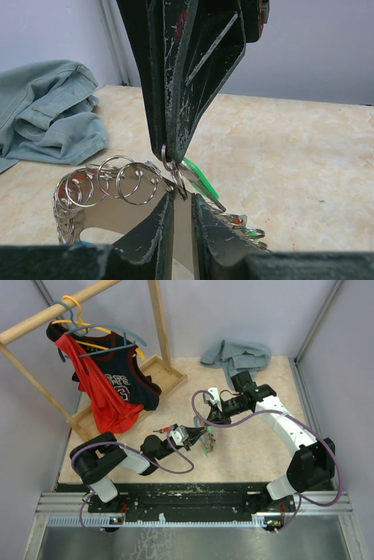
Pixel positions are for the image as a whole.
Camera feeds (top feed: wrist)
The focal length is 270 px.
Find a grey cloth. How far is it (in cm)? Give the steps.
Position in the image: (19, 117)
Edges: (10, 70), (32, 160)
Apparent size = √((32 - 10)² + (160 - 70)²) = 93 px
Physical size ≈ 17.4 cm
Depth = focal length · physical size / apparent size = 270 · 17.4 / 93 = 50.5 cm
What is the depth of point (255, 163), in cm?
41.8
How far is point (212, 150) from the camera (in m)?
0.46
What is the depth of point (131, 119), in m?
0.60
